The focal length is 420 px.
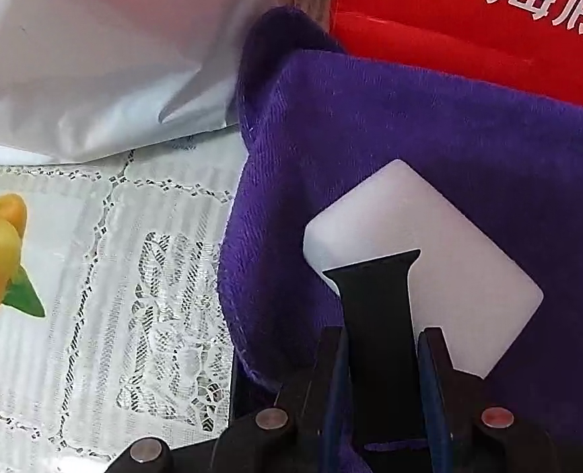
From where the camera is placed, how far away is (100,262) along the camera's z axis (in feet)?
0.561

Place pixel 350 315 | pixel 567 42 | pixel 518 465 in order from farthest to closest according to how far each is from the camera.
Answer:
pixel 567 42 > pixel 350 315 > pixel 518 465

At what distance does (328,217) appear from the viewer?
14.5 cm

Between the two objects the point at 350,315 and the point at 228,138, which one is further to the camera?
the point at 228,138

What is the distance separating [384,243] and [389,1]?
111 millimetres

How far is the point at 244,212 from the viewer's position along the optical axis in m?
0.145

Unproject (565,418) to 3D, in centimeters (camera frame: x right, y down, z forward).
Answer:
(11.4, 8.1, 13.7)

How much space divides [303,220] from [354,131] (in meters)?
0.054

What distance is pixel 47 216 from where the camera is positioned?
17.8 cm

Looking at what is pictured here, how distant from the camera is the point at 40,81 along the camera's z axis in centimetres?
12.0

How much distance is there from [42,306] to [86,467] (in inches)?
2.80

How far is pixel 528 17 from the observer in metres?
0.144

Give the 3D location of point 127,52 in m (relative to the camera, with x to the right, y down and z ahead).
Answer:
(-0.062, -0.064, 0.131)

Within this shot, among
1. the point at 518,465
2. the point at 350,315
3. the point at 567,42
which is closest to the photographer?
the point at 518,465

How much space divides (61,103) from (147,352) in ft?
0.337

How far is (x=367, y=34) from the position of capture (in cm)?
18.0

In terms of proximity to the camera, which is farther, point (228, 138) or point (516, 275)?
point (228, 138)

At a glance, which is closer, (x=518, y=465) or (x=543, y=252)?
(x=518, y=465)

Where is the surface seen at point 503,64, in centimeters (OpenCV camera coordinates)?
(10.1, -8.6, 17.2)

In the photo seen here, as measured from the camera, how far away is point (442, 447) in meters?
0.069

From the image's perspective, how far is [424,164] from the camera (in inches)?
7.24

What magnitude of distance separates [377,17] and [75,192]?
0.544 ft

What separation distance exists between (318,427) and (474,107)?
0.540ft
